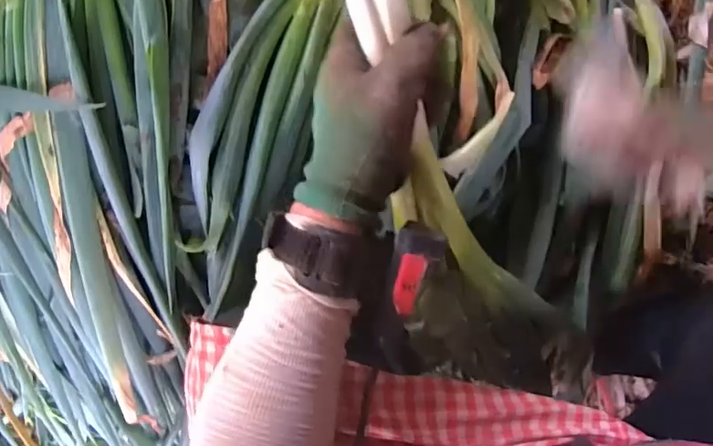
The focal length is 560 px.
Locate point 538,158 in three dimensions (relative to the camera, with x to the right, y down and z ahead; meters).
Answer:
(0.194, -0.067, 0.576)

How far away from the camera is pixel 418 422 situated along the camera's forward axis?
393mm

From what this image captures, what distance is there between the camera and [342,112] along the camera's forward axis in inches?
12.31

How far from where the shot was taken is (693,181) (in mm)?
419

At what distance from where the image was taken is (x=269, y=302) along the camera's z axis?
0.315m

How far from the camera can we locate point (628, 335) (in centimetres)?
65.2

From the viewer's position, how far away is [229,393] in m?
0.311

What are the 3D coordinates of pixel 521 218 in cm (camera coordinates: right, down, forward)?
(17.9, -0.2, 59.8)

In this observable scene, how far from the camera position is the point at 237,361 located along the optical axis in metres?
0.316

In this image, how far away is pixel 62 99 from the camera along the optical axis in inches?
15.25

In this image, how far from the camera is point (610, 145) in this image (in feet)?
1.465
